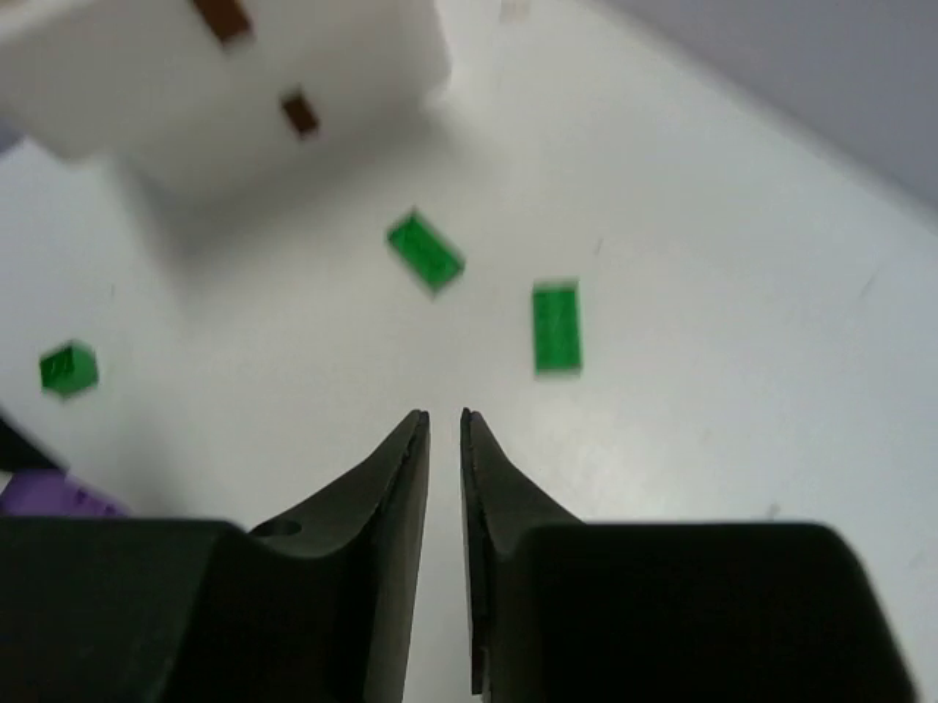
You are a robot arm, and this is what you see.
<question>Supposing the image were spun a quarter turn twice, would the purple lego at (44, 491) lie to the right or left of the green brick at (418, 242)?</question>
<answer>Right</answer>
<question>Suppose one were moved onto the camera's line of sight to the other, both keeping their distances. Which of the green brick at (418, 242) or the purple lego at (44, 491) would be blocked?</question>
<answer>The green brick</answer>
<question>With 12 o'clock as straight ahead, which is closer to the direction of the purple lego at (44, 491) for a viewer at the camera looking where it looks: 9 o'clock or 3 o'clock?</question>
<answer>9 o'clock</answer>
